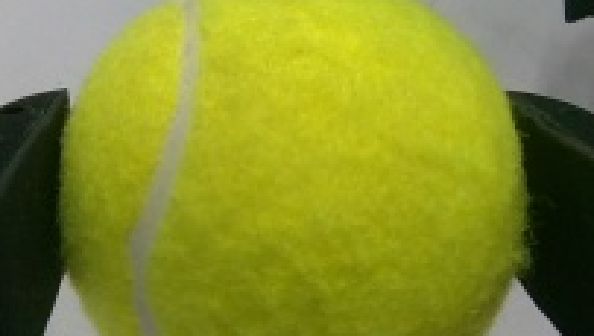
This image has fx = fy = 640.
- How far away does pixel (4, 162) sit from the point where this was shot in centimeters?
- ~7.9cm
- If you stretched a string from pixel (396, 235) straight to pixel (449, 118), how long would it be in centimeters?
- ~1.6cm
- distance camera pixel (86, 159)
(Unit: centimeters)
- ~8.2cm
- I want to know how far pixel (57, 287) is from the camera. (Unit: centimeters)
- ~9.3cm
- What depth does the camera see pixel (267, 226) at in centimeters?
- ~7.1cm
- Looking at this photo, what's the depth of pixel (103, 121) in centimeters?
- ~8.1cm
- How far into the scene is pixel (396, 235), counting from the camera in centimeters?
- ~7.4cm
